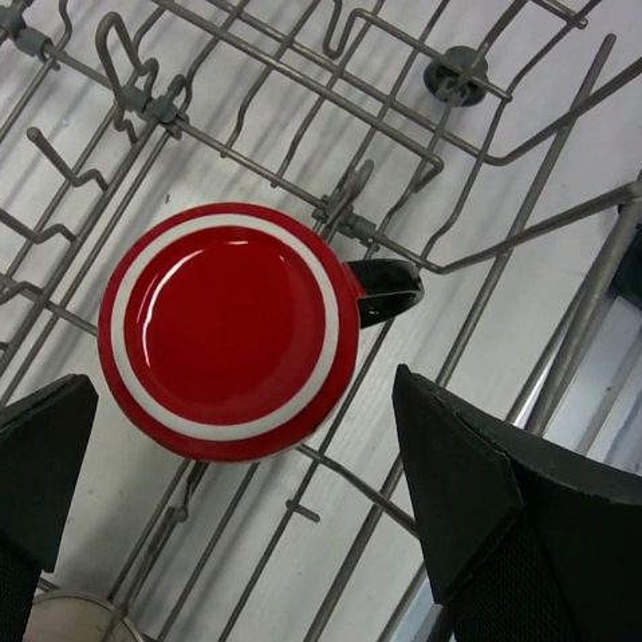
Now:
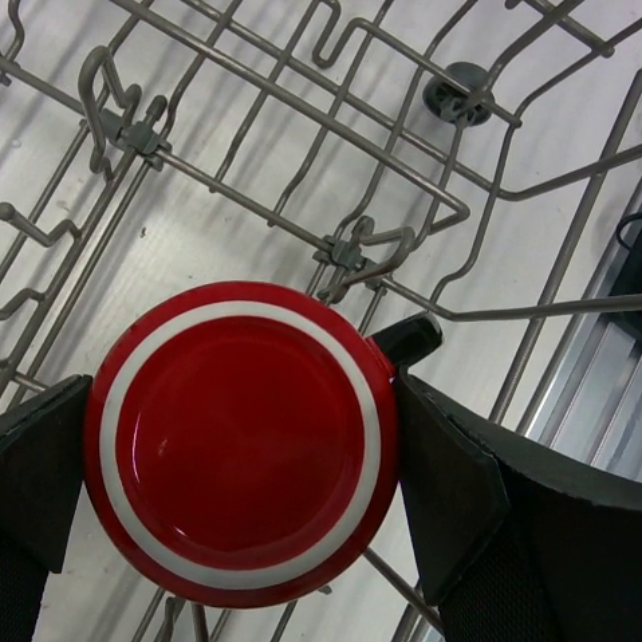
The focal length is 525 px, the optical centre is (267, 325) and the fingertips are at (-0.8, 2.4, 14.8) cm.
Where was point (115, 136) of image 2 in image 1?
[141, 109]
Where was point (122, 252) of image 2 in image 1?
[148, 216]
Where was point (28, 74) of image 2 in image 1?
[74, 60]
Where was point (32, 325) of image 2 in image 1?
[64, 262]
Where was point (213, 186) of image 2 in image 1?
[224, 152]
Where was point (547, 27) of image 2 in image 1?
[523, 4]
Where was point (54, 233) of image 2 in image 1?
[82, 177]
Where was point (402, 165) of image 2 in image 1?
[388, 127]
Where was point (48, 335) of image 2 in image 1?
[78, 274]
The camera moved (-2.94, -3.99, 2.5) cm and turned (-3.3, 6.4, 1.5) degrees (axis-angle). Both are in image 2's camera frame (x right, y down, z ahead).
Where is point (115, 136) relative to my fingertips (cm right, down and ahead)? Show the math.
Match in image 1: (141, 109)
Lens distortion: small
Corrected for the turn = (141, 109) rotated by (3.3, -6.4, -1.5) degrees = (66, 69)
Shift in y = 69 - 136 = -67 px
Pixels from centre = 69 - 325 = -256 px
Depth = (focal length * move down - pixels from centre * move ahead) / shift = (525 * (-3.99) - (-256) * 2.5) / (-67) = (-2094.75 - (-640)) / (-67) = -1454.75 / (-67) = 21.7 cm
Right of the camera = (x - centre x) * depth / focal length = (115 - 267) * 21.7 / 525 = -6.3 cm
Down from the camera = (y - centre y) * depth / focal length = (136 - 325) * 21.7 / 525 = -7.8 cm
From the fingertips = (right, down, depth) - fingertips = (-6.3, -7.8, 21.7) - (-0.8, 2.4, 14.8) = (-5.5, -10.2, 6.9) cm
Between the fingers? no
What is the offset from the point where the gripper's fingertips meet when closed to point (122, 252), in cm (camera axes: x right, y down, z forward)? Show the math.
Match in image 1: (148, 216)
Lens distortion: small
Corrected for the turn = (148, 216) rotated by (3.3, -6.4, -1.5) degrees = (79, 184)
Shift in y = 184 - 252 = -68 px
Pixels from centre = 184 - 325 = -141 px
Depth = (focal length * move down - pixels from centre * move ahead) / shift = (525 * (-3.99) - (-141) * 2.5) / (-68) = (-2094.75 - (-352.5)) / (-68) = -1742.25 / (-68) = 25.6 cm
Right of the camera = (x - centre x) * depth / focal length = (122 - 267) * 25.6 / 525 = -7.1 cm
Down from the camera = (y - centre y) * depth / focal length = (252 - 325) * 25.6 / 525 = -3.6 cm
From the fingertips = (right, down, depth) - fingertips = (-7.1, -3.6, 25.6) - (-0.8, 2.4, 14.8) = (-6.3, -6.0, 10.8) cm
Between the fingers? no
